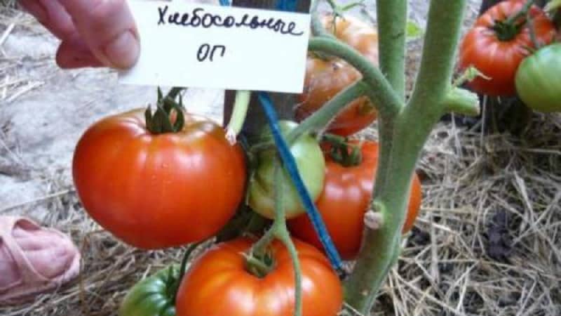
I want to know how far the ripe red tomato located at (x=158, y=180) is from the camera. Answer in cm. Measured from the camera, the ripe red tomato located at (x=158, y=180) is 65.7 cm away.
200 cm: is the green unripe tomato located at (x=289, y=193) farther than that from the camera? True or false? false
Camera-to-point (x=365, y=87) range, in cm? Looking through the camera, point (x=365, y=87) is about 69.3 cm away.
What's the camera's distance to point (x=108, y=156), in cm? Along the camera's viewing axis, point (x=108, y=156) is 66.6 cm out.
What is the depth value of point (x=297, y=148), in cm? The camera depth at point (x=297, y=148) is 68.3 cm.
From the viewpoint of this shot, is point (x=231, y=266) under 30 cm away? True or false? false
